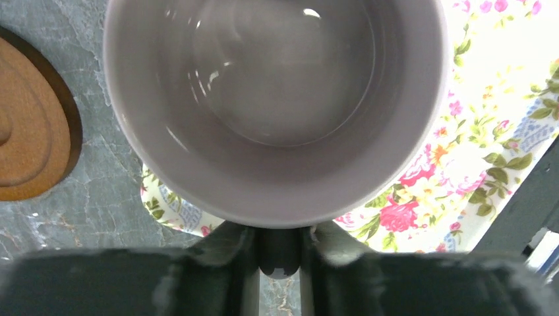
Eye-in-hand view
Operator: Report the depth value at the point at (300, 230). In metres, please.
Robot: The range from the camera to the point at (300, 230) is 0.090 m.
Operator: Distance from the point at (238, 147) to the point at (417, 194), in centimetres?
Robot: The distance from the point at (417, 194) to the point at (238, 147) is 12.9 cm.
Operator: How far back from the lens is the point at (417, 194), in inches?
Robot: The camera sees the point at (417, 194) at a depth of 7.3 in.
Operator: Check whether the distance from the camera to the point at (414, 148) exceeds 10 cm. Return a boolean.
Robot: False
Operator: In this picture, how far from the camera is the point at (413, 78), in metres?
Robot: Measured from the camera, the point at (413, 78) is 0.086 m away.
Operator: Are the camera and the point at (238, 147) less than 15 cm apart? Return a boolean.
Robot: True
